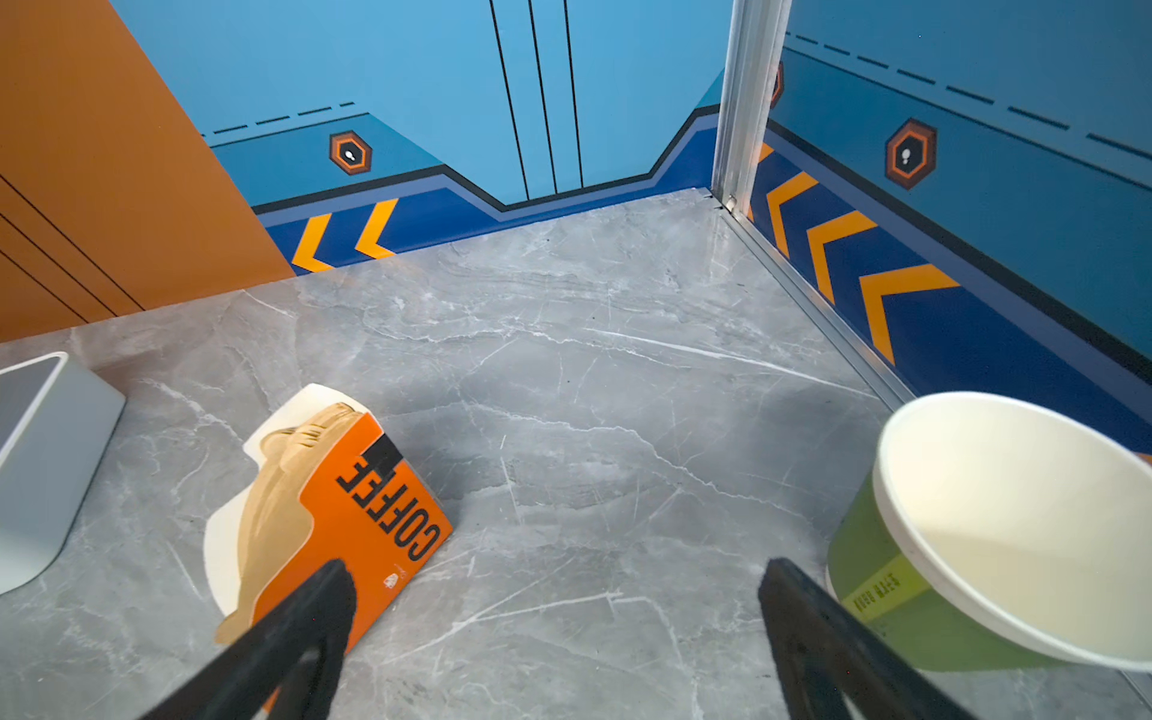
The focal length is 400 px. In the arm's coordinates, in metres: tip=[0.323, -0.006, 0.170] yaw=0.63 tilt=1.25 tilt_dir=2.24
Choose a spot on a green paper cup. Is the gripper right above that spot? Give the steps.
Green paper cup: pixel (1014, 486)
Where the gripper would land: (601, 684)
Gap right in the image ≈ 0.158 m
Gap up in the image ≈ 0.036 m
Image right, in the arm's axes = (cos(yaw), sin(yaw)) = (cos(0.63), sin(0.63)) = (0.808, 0.589)
Image up, in the arm's axes = (-sin(yaw), cos(yaw)) = (-0.589, 0.808)
Move = gap right * image right + gap up * image up = 0.158 * (0.808, 0.589) + 0.036 * (-0.589, 0.808) = (0.106, 0.122) m
Goal = tip + move = (0.323, -0.006) + (0.106, 0.122) = (0.429, 0.116) m
Distance to move = sqrt(0.106^2 + 0.122^2) = 0.162 m
Lined up (within 0.02 m)? 0.162 >= 0.02, so no
